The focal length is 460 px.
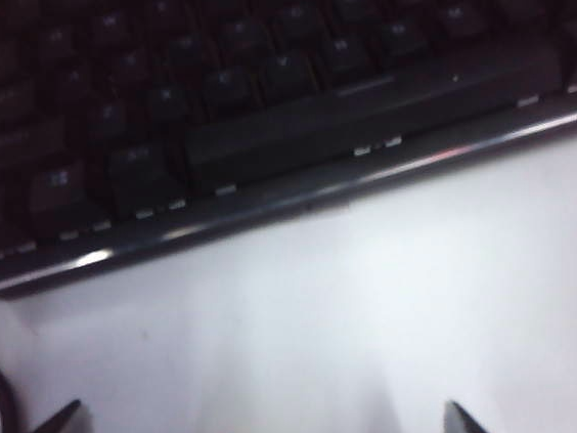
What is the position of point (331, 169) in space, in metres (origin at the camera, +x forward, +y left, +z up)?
(0.143, -0.013, 0.015)

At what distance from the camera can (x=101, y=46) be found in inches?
6.11

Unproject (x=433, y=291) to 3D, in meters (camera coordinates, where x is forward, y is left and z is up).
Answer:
(0.142, -0.045, -0.023)

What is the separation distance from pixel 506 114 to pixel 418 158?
1.20 inches

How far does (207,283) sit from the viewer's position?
153 mm

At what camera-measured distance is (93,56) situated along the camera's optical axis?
0.510 ft

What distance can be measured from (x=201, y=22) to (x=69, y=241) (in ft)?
0.267

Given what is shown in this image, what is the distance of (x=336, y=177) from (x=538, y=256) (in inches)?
2.68

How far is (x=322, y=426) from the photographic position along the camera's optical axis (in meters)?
0.127

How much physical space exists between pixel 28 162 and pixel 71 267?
0.034 meters

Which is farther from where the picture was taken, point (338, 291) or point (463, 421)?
point (338, 291)

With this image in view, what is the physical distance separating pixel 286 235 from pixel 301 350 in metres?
0.039

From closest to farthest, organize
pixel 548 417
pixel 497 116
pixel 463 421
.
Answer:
1. pixel 463 421
2. pixel 548 417
3. pixel 497 116

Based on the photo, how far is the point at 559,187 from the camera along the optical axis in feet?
0.503

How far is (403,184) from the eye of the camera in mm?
161

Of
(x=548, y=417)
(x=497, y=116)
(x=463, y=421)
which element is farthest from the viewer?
(x=497, y=116)

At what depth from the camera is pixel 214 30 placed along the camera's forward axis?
0.153 m

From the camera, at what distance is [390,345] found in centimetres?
13.5

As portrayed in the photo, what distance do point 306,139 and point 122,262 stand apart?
0.231 feet

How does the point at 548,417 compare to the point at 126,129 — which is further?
the point at 126,129

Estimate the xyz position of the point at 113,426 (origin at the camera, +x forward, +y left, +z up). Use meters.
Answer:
(0.135, 0.050, -0.060)

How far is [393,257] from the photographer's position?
14.9 centimetres

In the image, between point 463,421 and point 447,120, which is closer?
point 463,421
